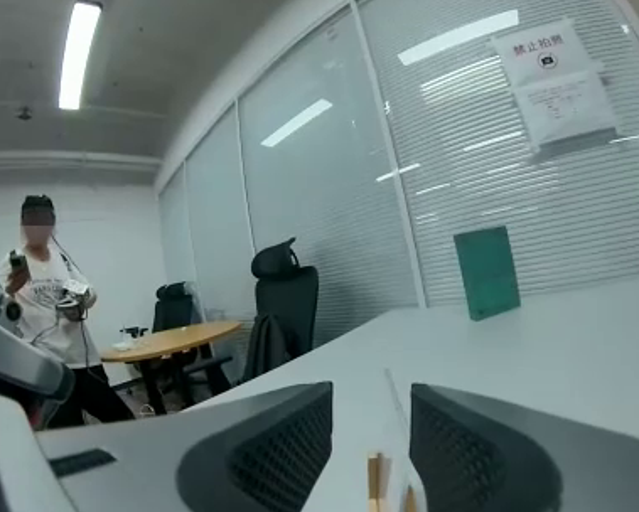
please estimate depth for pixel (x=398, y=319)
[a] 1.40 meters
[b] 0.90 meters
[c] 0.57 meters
[b]
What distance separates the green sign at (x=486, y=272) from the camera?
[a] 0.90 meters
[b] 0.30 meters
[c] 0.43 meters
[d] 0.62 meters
[d]
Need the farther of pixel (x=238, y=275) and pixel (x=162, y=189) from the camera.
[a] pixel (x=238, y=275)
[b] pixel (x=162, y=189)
[b]
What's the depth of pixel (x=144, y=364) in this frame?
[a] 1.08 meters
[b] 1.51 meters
[b]
